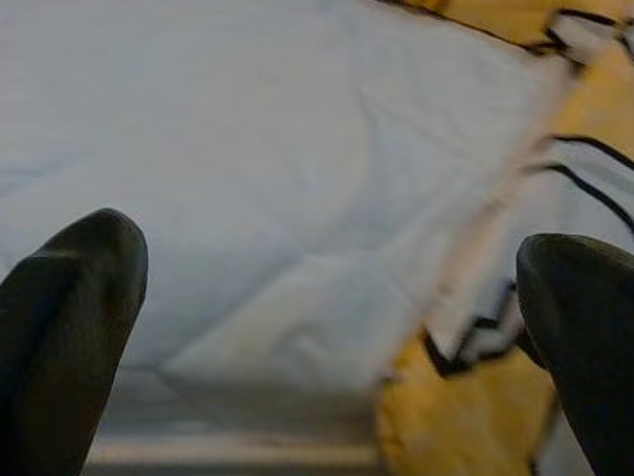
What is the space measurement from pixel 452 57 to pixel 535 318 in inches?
14.35

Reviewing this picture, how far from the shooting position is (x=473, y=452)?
0.27 meters

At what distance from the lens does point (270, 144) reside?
1.065ft

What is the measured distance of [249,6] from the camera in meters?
0.46

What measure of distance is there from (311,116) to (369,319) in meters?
0.14

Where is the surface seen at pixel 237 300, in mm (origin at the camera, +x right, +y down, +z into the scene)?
(-38, 29, 274)

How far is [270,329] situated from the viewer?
0.902 ft

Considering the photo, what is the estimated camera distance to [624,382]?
0.08m

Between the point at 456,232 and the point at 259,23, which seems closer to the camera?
the point at 456,232

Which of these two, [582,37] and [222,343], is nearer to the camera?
[222,343]

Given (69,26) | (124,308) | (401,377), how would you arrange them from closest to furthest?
(124,308), (401,377), (69,26)

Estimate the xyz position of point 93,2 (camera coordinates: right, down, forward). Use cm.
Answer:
(-17.3, -18.2, 42.4)

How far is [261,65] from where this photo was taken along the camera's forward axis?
386mm

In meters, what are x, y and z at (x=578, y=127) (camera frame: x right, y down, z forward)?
(0.141, -0.060, 0.316)

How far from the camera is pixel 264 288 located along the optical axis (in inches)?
10.91

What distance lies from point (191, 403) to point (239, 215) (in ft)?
0.30

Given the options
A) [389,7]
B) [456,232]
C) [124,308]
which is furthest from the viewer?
[389,7]

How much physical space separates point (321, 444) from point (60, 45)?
0.30 meters

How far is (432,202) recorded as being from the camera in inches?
12.38

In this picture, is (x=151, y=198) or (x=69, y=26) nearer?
(x=151, y=198)

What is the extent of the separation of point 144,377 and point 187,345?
25mm

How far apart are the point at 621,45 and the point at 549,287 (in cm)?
31.7

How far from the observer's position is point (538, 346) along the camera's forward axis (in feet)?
0.34
